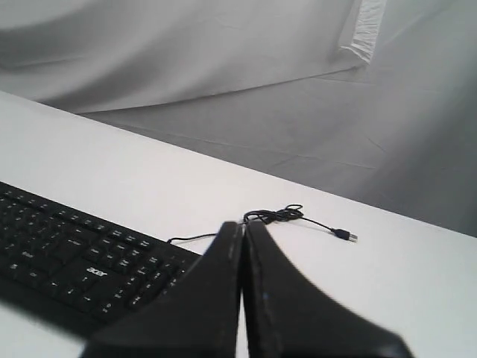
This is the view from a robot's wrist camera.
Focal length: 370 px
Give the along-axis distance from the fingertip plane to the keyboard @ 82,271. Approximately 21.3 cm
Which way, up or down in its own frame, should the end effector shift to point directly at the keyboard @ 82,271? Down
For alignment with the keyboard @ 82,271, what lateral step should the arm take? Left: 15.7 cm
